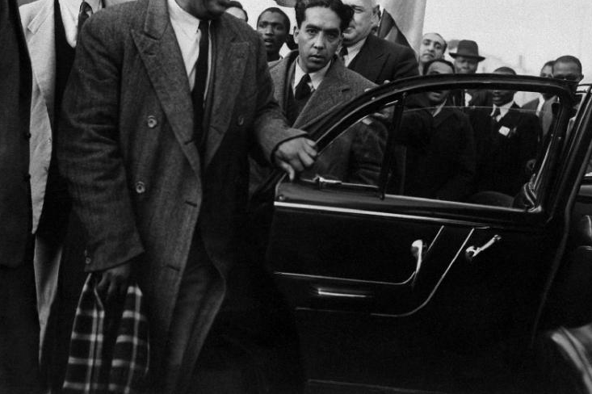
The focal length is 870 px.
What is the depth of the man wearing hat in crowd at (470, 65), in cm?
500.8
